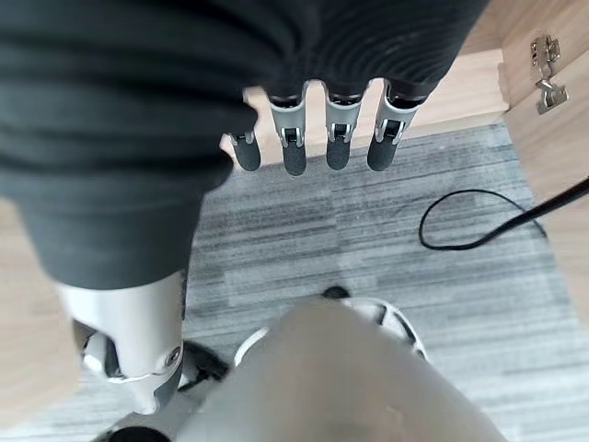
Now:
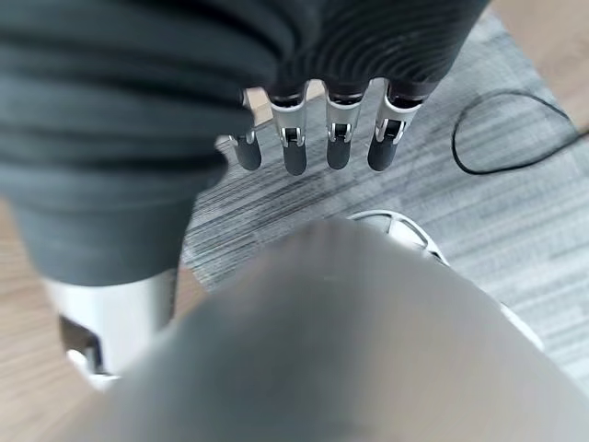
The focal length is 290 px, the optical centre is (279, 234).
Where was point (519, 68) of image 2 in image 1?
[518, 185]
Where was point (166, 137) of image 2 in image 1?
on the gripper
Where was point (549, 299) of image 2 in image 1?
[493, 413]
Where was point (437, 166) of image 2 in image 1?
[419, 256]
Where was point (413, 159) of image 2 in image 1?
[398, 244]
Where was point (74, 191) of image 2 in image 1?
on the gripper
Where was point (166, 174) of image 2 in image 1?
on the gripper
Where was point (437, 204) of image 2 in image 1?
[410, 294]
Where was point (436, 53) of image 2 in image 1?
on the gripper
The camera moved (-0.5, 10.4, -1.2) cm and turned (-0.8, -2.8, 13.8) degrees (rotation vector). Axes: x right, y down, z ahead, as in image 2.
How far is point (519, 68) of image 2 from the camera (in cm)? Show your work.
Match in image 1: (518, 185)
Lens distortion: small
Corrected for the turn = (518, 185) rotated by (0.8, 2.8, -13.8) degrees = (523, 119)
Parallax in y = 119 - 68 = 51 px
Pixels from centre = 119 - 234 = -115 px
Depth = (focal length * move down - pixels from centre * move ahead) / parallax = (290 * 10.4 - (-115) * (-1.2)) / 51 = (3016 - 138) / 51 = 2878 / 51 = 56.4 cm
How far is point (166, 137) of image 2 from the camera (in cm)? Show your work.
Match in image 1: it moves with the camera, so can't triangulate
Estimated depth ~ 5.0 cm
